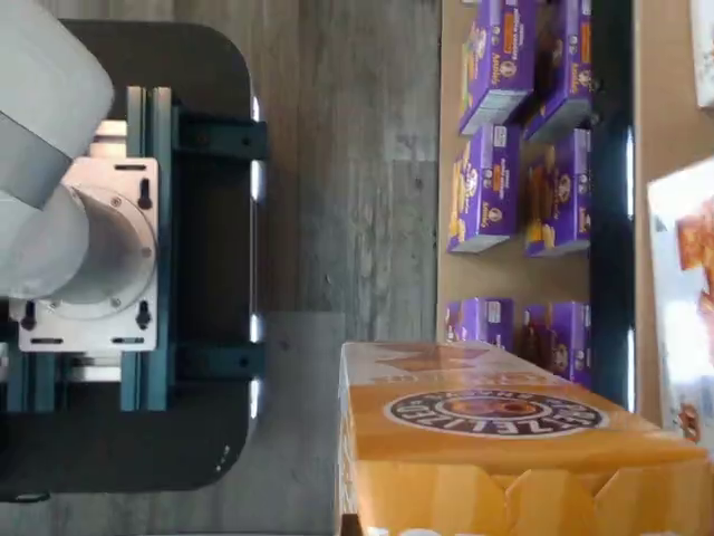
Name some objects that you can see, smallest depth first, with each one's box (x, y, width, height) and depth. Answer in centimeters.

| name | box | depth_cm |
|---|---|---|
| white food box | [648, 159, 66, 295] | 32.8 |
| cardboard box | [445, 298, 69, 54] | 80.9 |
| purple snack box | [448, 124, 73, 128] | 81.9 |
| purple snack box | [550, 302, 41, 87] | 82.6 |
| purple snack box | [459, 0, 78, 135] | 83.3 |
| purple snack box | [546, 130, 44, 126] | 84.3 |
| purple snack box | [524, 0, 68, 143] | 85.1 |
| cardboard box | [521, 302, 71, 87] | 87.2 |
| cardboard box | [525, 130, 65, 127] | 88.6 |

